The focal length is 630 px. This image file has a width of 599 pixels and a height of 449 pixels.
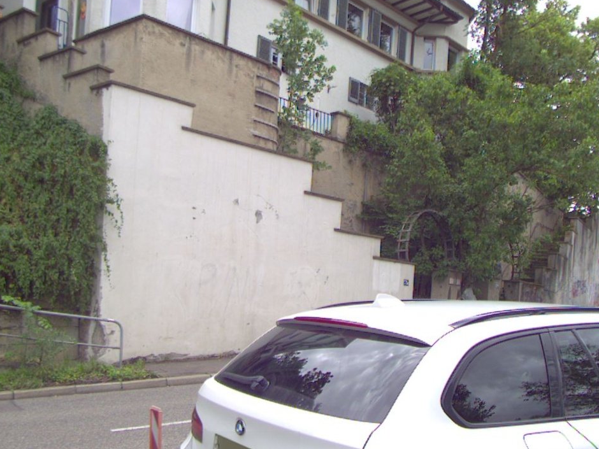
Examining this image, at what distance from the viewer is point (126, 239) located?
1203cm

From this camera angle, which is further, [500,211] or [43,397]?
[500,211]

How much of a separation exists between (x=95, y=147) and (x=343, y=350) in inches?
410

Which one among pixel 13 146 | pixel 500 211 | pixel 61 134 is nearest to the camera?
pixel 61 134

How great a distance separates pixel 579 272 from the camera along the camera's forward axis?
30.5 m

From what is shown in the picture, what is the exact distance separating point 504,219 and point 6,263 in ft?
45.2

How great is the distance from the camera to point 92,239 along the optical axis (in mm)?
11656

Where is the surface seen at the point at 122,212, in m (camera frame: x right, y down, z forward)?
(-3.43, -0.22, 12.05)

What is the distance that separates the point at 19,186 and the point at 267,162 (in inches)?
211

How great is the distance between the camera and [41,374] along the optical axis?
9.66 m

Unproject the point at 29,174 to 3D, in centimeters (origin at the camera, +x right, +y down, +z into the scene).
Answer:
(-524, -93, 1201)

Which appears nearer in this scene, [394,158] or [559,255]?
[394,158]

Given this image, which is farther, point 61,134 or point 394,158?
point 394,158

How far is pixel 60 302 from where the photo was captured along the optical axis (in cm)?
1159

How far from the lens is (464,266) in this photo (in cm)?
1993

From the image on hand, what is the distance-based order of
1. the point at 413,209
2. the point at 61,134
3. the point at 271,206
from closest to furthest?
the point at 61,134 → the point at 271,206 → the point at 413,209

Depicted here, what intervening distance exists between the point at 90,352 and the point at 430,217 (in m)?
12.4

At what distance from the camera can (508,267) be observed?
75.7 ft

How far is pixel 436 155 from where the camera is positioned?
57.0 ft

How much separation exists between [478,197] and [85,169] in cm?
1078

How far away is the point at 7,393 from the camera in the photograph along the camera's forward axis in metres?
8.97

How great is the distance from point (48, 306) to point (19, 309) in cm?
142

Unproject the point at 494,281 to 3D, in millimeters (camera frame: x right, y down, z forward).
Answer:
(6425, 1832, 21184)
